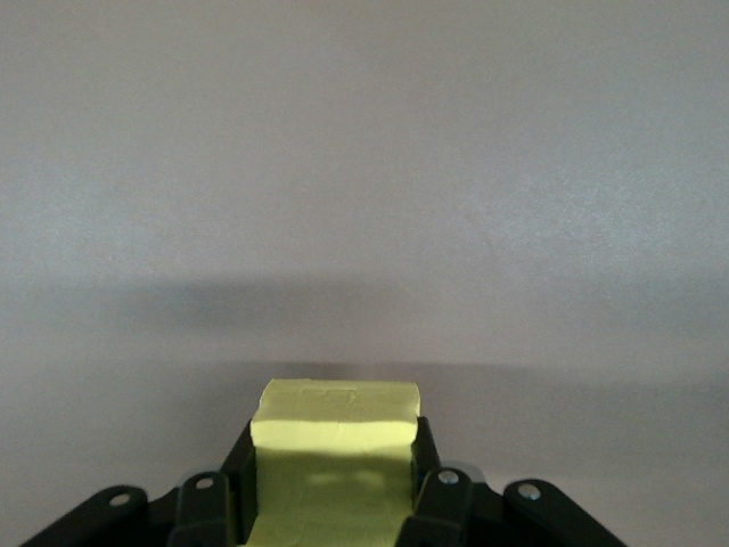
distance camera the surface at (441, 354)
approximately 25 cm
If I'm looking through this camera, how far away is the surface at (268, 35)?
approximately 26 cm
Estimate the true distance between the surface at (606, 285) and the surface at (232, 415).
approximately 23 cm
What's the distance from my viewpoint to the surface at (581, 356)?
approximately 25 cm
